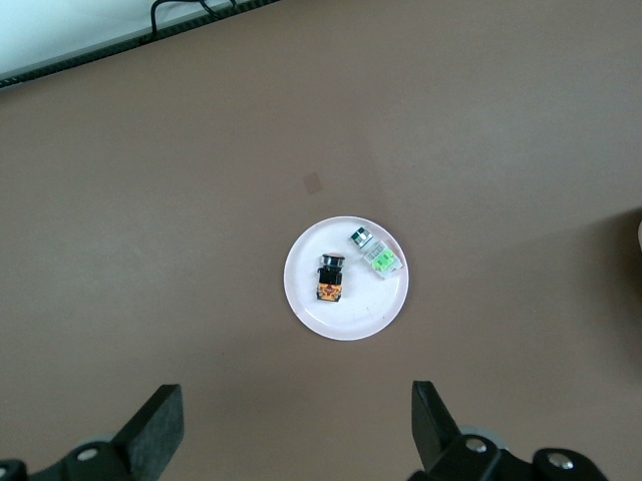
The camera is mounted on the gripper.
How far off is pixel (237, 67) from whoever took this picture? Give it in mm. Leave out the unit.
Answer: 593
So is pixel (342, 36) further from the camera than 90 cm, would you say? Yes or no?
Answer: No.
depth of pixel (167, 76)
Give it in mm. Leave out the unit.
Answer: 601
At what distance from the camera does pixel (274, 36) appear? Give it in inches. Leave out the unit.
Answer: 23.2
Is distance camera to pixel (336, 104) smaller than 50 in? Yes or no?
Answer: Yes.
